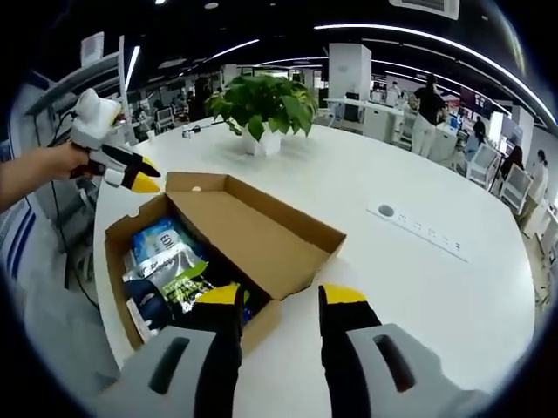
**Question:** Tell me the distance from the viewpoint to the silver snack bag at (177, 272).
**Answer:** 206 millimeters.

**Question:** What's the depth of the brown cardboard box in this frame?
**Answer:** 254 millimeters.

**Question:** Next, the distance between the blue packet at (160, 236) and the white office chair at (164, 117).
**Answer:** 5045 millimeters.

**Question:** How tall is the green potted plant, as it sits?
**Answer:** 262 millimeters.

